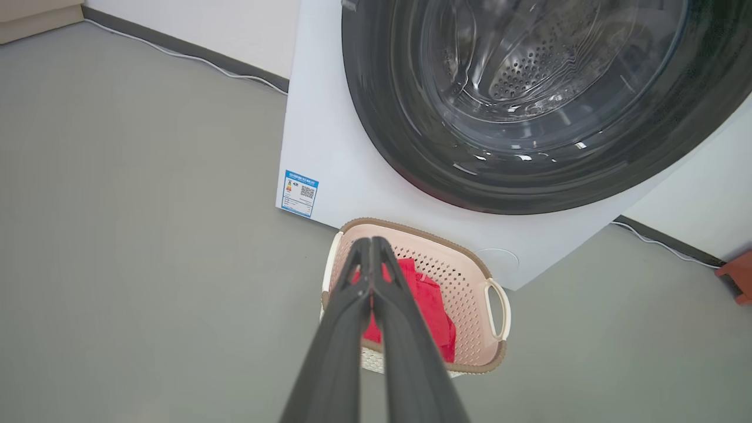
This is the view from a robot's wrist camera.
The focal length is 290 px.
Vertical direction in the photo, the white washing machine near column 492, row 118 to the blue-bordered sticker: down.
to get centred horizontally in the frame, the white washing machine near column 492, row 118 needs to go left.
To place the laundry basket near column 453, row 266 at the blue-bordered sticker, the robot would have to move it horizontally to the left in the image.
